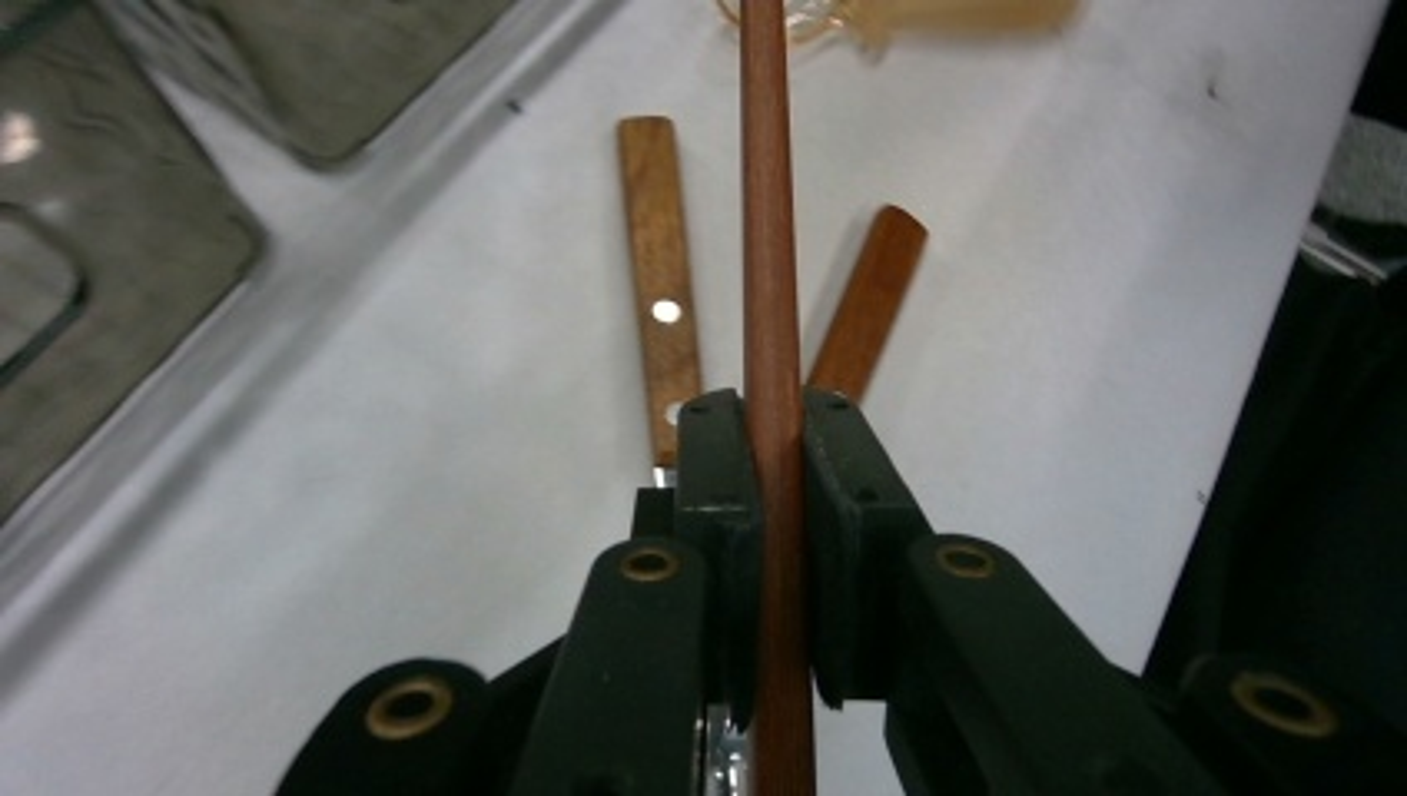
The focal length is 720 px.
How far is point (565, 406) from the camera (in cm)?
17.7
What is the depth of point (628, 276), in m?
0.191
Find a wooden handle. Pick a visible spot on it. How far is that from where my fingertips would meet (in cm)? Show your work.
Where the fingertips would meet: pixel (764, 446), depth ≈ 11.4 cm
Wooden handle: pixel (890, 253), depth ≈ 19.1 cm
Ahead = object depth − fingertip depth = 19.1 − 11.4 = 7.7 cm
Right of the fingertips ≈ 4.0 cm
Down from the fingertips ≈ -4.6 cm
Total distance = √(ahead² + right² + down²) = √(7.7² + 4.0² + (-4.6)²) = 9.8 cm
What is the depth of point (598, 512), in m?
0.170
